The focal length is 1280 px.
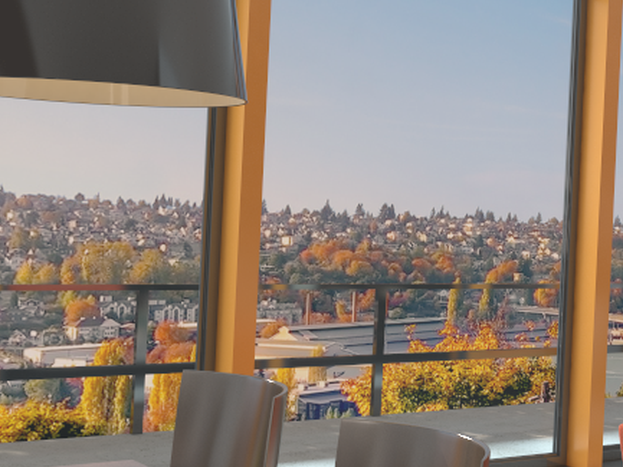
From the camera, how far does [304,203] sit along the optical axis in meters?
6.13

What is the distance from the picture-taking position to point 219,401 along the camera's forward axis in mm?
3358

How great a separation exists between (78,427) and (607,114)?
3.28 metres

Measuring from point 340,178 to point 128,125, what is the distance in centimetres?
112

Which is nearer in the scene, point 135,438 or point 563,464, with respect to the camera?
point 135,438

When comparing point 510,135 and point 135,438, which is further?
point 510,135

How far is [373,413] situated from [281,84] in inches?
67.2

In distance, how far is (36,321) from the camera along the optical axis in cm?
547

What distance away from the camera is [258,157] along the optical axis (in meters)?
5.76

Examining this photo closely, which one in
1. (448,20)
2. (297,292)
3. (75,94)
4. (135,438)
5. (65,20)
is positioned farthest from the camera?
(448,20)

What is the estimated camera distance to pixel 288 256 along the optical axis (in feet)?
20.0

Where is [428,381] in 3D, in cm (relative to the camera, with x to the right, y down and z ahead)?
(60, 76, 657)

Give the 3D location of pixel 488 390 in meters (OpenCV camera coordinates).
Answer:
(0.95, 0.84, 6.78)

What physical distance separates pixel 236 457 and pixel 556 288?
158 inches

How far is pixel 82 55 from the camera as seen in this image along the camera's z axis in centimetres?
202

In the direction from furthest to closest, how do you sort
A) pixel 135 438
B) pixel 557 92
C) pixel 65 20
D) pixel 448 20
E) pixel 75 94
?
pixel 557 92 > pixel 448 20 > pixel 135 438 > pixel 75 94 > pixel 65 20

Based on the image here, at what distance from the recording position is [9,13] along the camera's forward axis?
204 cm

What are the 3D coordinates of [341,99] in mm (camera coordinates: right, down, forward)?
(149, -653, 6210)

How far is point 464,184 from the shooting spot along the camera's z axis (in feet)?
21.8

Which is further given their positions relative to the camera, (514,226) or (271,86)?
(514,226)

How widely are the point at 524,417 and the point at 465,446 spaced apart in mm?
4476

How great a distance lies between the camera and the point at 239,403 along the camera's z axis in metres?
3.33

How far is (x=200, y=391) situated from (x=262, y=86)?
2608mm
